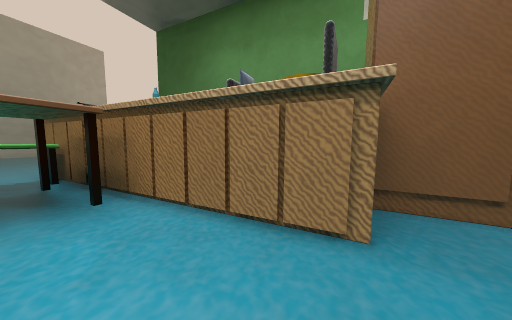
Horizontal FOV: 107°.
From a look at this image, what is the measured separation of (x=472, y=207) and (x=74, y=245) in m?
2.476

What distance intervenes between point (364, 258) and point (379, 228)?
425 millimetres

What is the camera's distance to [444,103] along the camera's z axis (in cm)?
130.5

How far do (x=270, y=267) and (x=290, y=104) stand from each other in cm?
85.8

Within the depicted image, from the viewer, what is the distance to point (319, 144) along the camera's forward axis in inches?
41.73

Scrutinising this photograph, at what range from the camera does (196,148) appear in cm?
145.9

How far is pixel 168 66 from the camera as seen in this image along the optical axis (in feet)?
19.695

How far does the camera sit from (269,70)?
455.8 cm

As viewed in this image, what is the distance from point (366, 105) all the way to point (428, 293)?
82.6 centimetres

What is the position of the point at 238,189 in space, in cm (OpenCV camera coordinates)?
(-12.2, 20.6, 132.2)

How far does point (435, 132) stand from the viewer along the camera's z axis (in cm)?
133.8

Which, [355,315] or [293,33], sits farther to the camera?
[293,33]

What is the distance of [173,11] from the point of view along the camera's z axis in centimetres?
514.2

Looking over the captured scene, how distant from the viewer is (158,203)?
5.522 feet

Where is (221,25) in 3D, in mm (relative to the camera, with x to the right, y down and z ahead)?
(-917, -3574, 5035)

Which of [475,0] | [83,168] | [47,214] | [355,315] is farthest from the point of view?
[83,168]

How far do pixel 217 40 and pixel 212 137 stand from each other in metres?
4.896

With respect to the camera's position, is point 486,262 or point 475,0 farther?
point 475,0

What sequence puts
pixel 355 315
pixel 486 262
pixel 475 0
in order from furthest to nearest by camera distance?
pixel 475 0
pixel 486 262
pixel 355 315

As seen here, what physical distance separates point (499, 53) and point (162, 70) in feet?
23.240

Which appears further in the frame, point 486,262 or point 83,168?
point 83,168

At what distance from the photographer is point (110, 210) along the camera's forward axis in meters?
1.506

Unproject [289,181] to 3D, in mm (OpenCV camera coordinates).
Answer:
(204, 131, 1155)
